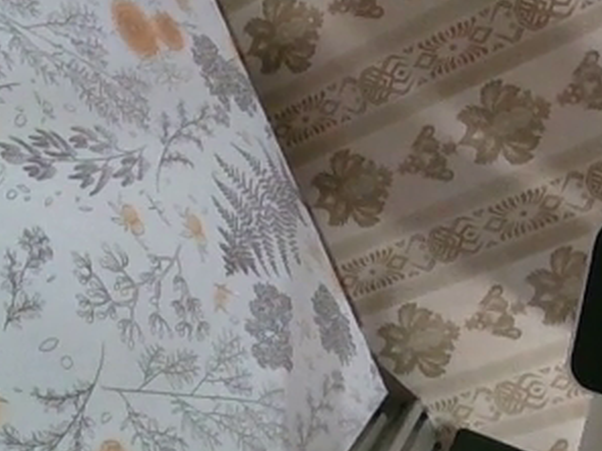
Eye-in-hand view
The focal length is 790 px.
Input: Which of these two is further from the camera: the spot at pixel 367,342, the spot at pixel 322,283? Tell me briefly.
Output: I'd go with the spot at pixel 367,342.
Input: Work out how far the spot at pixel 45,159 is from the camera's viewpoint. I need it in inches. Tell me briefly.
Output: The spot at pixel 45,159 sits about 14.9 inches away.
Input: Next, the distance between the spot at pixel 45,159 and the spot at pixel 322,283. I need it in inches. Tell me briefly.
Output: Just about 10.5 inches.
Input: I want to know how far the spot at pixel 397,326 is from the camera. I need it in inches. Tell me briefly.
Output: I'd say 26.5 inches.
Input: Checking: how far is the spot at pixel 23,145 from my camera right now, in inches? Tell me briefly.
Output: The spot at pixel 23,145 sits about 14.5 inches away.
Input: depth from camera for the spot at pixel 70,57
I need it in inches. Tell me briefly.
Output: Roughly 16.7 inches.
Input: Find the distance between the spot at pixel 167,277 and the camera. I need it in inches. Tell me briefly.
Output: It's roughly 16.8 inches from the lens.
